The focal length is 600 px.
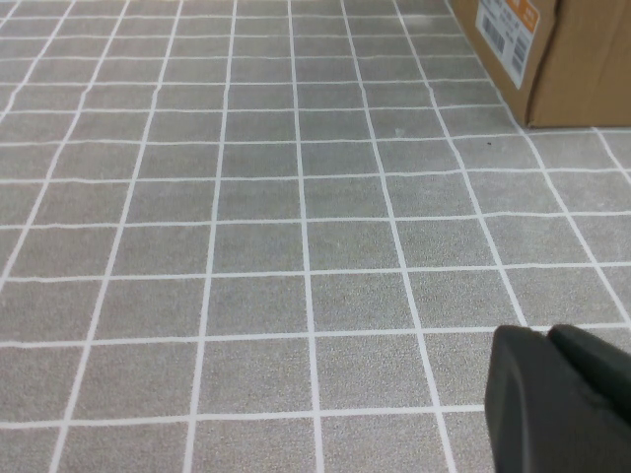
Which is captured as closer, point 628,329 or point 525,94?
point 628,329

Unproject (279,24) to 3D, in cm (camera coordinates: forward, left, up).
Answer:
(52.8, 2.8, 19.9)

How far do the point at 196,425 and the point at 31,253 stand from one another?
14.0 cm

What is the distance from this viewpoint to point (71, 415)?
0.800 feet

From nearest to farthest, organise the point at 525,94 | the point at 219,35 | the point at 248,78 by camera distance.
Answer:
the point at 525,94 < the point at 248,78 < the point at 219,35

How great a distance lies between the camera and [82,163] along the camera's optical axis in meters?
0.37

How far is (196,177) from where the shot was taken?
36.2cm

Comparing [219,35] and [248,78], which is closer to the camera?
[248,78]

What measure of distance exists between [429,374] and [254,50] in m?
0.33

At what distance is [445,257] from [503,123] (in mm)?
145

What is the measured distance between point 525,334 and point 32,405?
0.710ft

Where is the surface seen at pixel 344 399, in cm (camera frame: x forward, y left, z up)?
(24.9, -1.4, -6.2)

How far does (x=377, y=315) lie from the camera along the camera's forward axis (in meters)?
0.28

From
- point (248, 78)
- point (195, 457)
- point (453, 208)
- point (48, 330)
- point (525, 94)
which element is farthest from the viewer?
point (248, 78)

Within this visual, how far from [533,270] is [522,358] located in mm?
225

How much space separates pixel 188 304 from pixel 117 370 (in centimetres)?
4.5

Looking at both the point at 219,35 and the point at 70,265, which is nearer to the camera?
the point at 70,265

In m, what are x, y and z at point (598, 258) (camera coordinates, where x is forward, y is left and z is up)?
(0.311, -0.148, -0.004)

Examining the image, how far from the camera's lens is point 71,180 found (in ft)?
1.18

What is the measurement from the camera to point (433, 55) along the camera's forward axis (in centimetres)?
48.4

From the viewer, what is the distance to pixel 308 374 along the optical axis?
0.26 metres

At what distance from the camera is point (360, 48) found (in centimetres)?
49.4

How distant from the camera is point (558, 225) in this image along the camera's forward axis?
13.02 inches
